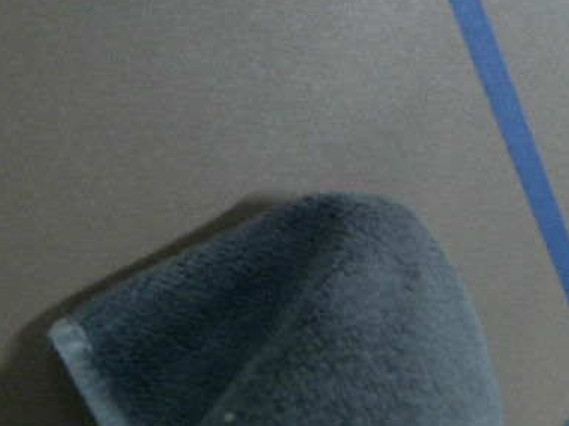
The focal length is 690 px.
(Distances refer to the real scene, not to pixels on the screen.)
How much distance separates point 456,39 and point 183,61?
7.9cm

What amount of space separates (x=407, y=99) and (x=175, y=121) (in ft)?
0.21

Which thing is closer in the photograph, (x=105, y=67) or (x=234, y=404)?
(x=234, y=404)

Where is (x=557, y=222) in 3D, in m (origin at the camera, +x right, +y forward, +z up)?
(0.091, 0.224, -0.003)

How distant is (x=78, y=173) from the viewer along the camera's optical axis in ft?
0.50

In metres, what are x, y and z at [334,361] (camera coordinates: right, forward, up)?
(0.009, 0.127, -0.028)

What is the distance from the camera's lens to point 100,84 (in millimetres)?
151

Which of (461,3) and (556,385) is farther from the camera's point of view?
(556,385)

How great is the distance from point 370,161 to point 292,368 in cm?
7.8

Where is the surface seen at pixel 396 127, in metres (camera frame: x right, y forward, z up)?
(0.031, 0.188, 0.023)

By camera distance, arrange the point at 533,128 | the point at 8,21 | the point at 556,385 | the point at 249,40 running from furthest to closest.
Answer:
1. the point at 556,385
2. the point at 533,128
3. the point at 249,40
4. the point at 8,21

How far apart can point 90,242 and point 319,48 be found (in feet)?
0.24

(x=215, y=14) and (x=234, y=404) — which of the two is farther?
(x=215, y=14)

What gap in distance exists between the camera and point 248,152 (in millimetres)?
169

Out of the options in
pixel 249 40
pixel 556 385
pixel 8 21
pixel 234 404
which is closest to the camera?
pixel 234 404

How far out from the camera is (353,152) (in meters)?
0.18

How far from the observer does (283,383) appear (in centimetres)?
12.2

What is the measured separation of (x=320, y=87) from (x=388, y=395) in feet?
0.27

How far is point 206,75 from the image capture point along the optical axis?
0.530ft

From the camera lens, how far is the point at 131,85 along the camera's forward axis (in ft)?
0.51

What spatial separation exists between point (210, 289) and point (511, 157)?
0.347ft

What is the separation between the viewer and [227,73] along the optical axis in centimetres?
16.4

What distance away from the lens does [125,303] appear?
15.7 cm
